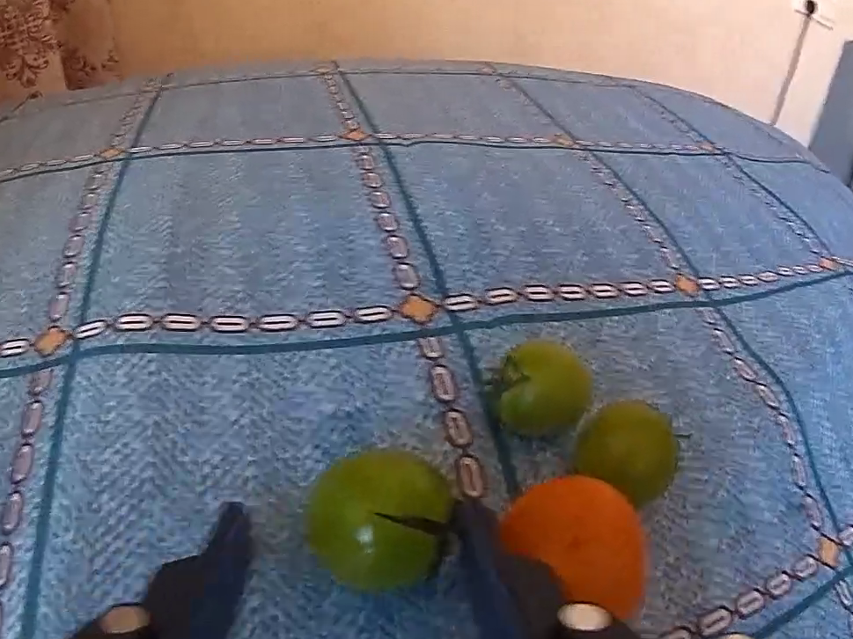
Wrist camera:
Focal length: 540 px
(1) Width across the green fruit at x=356, y=539, please. Use cm. No need to be exact. Leave out the unit.
Solution: 3
